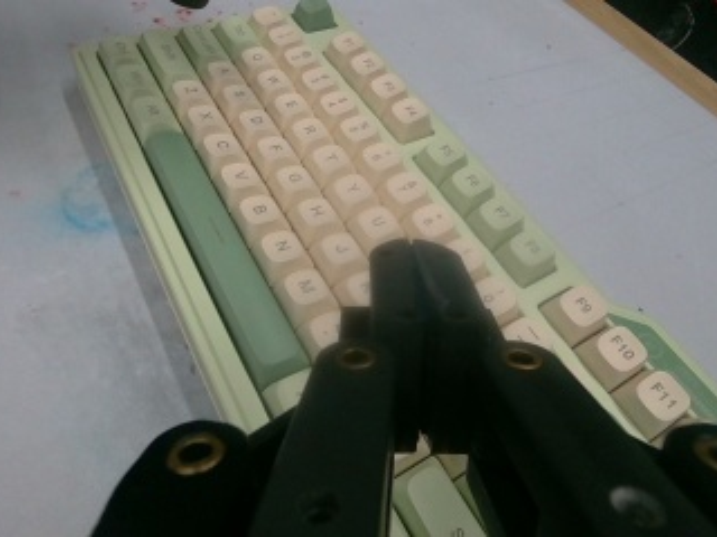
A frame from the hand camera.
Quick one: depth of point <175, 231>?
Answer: I'd estimate 18.1 centimeters.
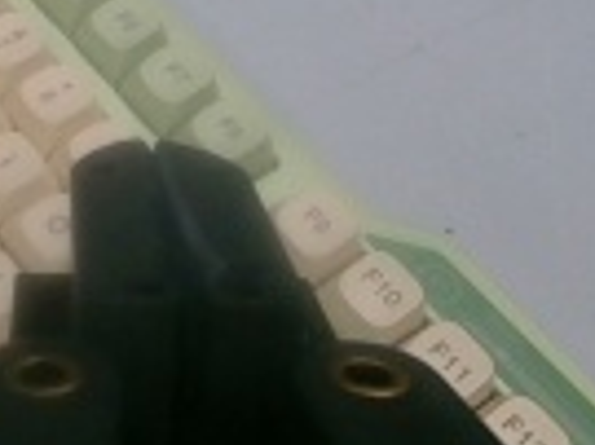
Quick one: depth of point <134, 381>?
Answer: I'd estimate 8.1 centimeters.
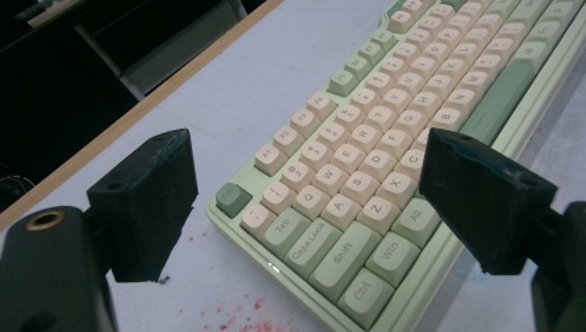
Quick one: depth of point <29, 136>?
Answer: I'd estimate 143.7 centimeters.
